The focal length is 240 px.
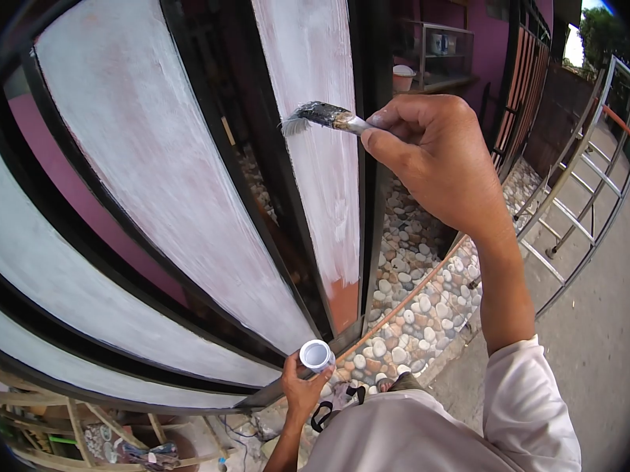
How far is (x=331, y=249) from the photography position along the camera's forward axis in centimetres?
42.4

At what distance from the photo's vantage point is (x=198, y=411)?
54.7 centimetres

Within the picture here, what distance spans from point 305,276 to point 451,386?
1.350 metres

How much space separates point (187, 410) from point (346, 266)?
63.8 centimetres

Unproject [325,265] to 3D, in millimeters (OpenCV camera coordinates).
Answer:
(18, 54, 447)

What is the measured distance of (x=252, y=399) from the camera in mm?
788

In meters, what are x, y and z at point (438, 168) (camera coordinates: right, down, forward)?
(0.069, -0.038, 0.120)

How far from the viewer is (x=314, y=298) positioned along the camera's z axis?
20.33 inches

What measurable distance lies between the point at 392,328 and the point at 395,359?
18.9 cm

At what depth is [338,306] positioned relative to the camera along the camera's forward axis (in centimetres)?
64.7

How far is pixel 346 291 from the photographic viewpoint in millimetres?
599

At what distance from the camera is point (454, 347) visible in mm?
1208

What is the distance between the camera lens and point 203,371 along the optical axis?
411 mm

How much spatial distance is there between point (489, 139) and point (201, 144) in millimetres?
1020

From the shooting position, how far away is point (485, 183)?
0.110 metres

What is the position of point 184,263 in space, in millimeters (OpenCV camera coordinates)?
(-145, 30, 242)

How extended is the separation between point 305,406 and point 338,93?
0.481 meters
